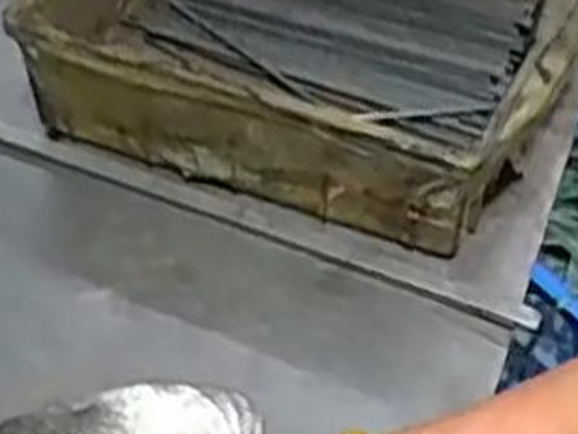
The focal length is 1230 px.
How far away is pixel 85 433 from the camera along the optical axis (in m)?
0.440

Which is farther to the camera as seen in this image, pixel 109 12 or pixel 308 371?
pixel 109 12

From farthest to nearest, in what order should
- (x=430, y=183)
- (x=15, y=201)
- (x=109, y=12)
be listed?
1. (x=109, y=12)
2. (x=15, y=201)
3. (x=430, y=183)

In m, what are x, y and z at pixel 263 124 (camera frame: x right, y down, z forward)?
(-0.011, -0.041, 0.546)

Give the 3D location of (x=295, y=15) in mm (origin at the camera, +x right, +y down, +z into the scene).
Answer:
(3, -105, 640)

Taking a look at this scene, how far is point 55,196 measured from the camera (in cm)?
59.4

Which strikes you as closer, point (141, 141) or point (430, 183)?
point (430, 183)

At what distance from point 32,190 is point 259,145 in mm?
118

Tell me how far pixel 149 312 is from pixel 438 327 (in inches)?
5.13

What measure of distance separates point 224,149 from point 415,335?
0.412 feet

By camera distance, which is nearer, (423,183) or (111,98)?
(423,183)

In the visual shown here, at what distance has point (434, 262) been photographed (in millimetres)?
560

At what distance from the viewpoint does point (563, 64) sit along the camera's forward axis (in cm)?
55.4

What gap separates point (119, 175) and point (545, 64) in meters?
0.210

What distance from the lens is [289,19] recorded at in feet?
2.104

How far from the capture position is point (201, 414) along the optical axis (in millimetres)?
457

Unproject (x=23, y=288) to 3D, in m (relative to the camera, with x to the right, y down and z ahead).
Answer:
(-0.123, 0.033, 0.570)

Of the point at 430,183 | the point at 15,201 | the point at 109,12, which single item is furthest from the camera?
the point at 109,12

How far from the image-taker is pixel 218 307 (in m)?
0.552

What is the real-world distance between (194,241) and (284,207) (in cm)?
4.5

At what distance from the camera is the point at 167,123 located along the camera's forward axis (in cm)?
58.5

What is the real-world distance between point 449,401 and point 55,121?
0.793 feet

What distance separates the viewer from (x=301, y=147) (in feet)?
1.794
